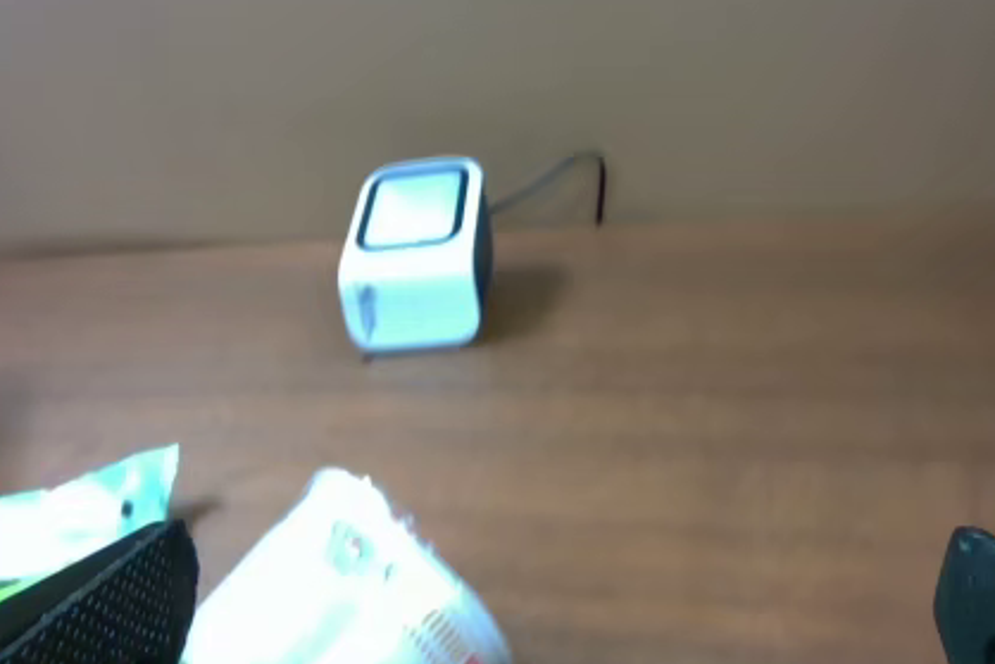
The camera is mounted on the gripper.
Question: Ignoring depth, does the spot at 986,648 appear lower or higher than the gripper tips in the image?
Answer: lower

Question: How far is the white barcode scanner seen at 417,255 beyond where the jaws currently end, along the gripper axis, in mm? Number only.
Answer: 375

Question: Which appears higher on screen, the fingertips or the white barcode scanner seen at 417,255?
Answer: the white barcode scanner seen at 417,255

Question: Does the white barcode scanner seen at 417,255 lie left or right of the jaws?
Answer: left

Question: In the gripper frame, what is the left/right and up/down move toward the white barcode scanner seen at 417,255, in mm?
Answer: left: 96 / down: 118

